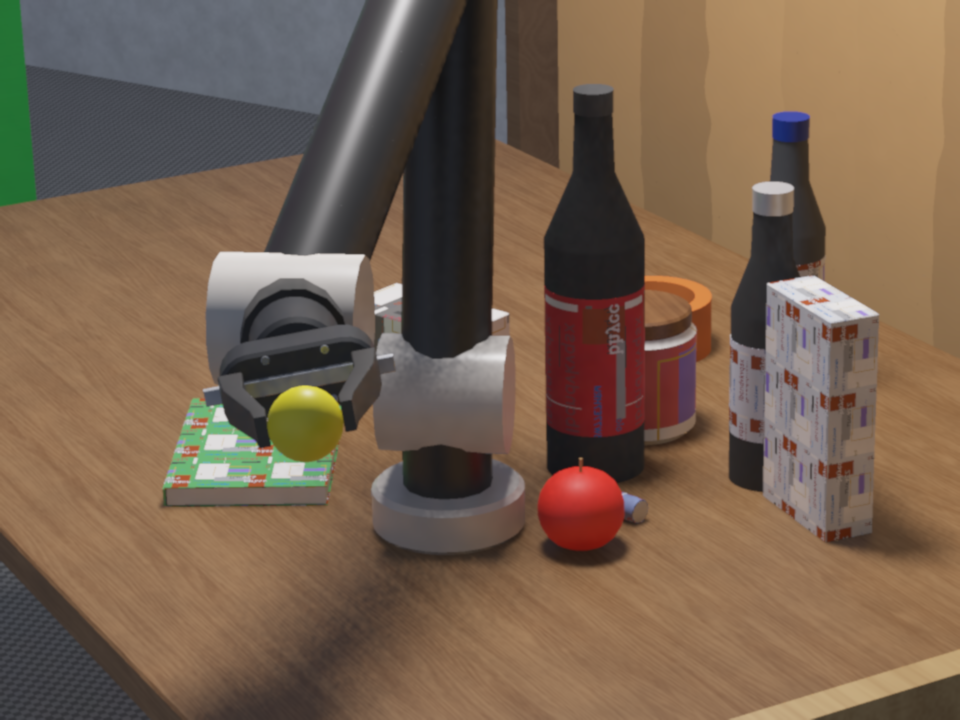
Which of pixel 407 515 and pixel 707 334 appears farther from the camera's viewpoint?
pixel 707 334

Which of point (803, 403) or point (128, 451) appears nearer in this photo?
point (803, 403)

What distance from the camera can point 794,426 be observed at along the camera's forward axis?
76.79 inches

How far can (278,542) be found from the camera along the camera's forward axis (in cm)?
195.7

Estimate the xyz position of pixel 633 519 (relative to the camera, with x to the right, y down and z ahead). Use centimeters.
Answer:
(11.3, 11.7, 196.8)

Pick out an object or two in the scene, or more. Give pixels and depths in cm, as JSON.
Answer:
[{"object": "ball", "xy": [305, 424], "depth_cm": 138.2}, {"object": "box", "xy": [820, 407], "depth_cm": 190.9}]

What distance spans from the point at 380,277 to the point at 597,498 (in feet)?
2.14

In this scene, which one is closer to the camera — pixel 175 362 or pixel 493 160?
pixel 493 160

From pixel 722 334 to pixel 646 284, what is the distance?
0.263 feet

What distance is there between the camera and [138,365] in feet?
7.55

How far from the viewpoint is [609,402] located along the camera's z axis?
2.02 m

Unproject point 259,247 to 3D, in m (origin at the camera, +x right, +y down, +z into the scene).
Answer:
(-0.214, -0.109, 2.595)

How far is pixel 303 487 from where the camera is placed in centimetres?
201.4

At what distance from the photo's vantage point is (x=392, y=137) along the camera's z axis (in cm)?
176.3

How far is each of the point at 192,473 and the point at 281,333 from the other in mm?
504

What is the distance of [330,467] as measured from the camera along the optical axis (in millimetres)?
2044

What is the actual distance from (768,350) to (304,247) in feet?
1.41

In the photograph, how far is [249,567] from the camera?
1918 millimetres
